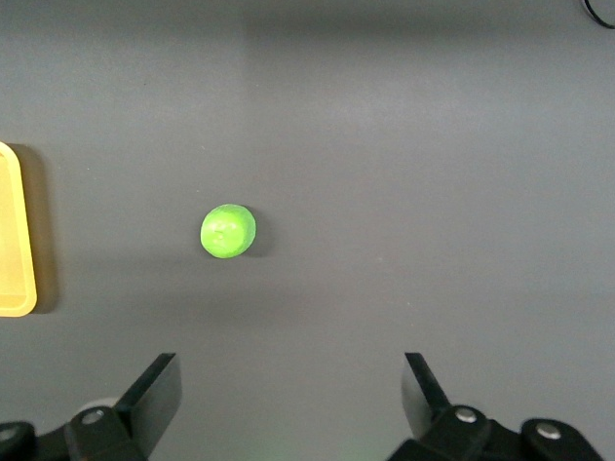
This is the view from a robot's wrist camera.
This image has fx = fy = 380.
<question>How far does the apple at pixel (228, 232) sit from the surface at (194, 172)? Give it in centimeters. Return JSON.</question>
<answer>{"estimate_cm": 11.6}</answer>
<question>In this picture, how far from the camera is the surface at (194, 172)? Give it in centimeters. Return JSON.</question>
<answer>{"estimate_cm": 55.2}</answer>
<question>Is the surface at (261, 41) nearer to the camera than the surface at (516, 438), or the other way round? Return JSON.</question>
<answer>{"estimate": "surface at (516, 438)"}</answer>
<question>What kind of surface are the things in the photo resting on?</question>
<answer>They are on a plain, flat grey surface.</answer>
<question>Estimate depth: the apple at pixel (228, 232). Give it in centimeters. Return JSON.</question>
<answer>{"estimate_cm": 50.3}</answer>
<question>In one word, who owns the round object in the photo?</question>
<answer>Unknown</answer>
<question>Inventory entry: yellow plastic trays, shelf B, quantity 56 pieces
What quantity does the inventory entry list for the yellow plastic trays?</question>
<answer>56 pieces</answer>
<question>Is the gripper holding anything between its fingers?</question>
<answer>No, it's empty.</answer>
